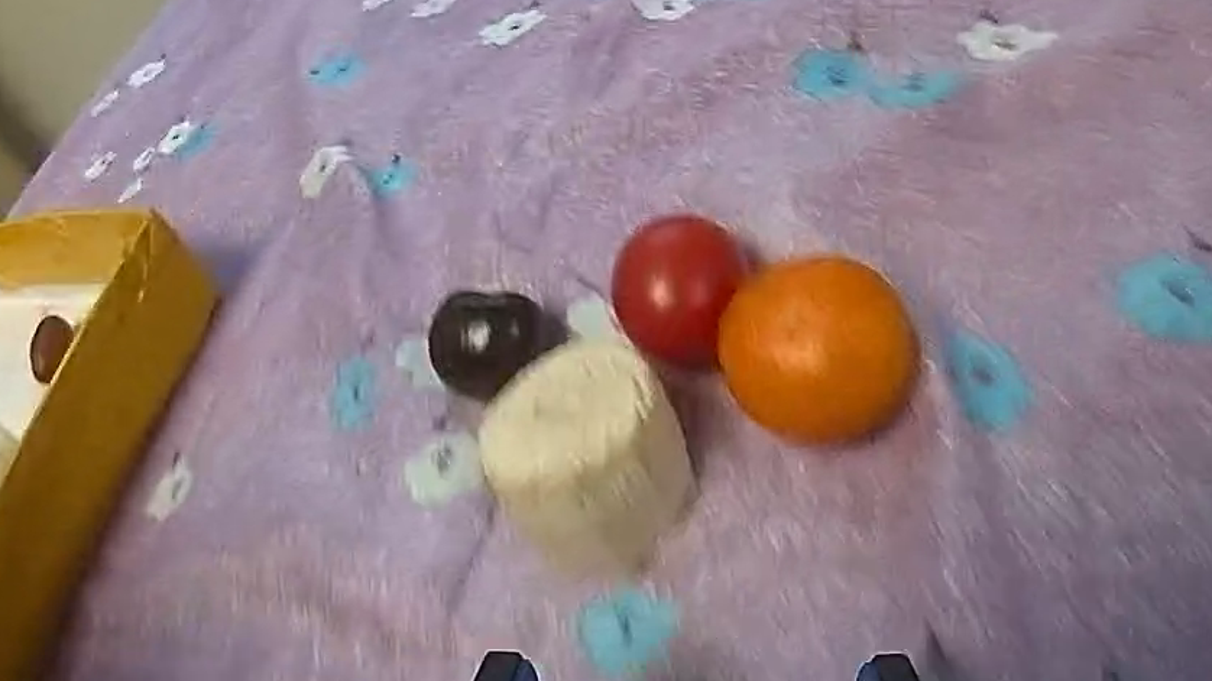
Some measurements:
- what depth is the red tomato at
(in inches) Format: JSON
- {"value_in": 6.8}
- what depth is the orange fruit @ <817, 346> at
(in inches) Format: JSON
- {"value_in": 5.9}
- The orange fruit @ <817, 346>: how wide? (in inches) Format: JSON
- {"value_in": 1.4}
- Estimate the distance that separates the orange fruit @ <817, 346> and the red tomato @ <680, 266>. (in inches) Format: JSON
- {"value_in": 1.4}
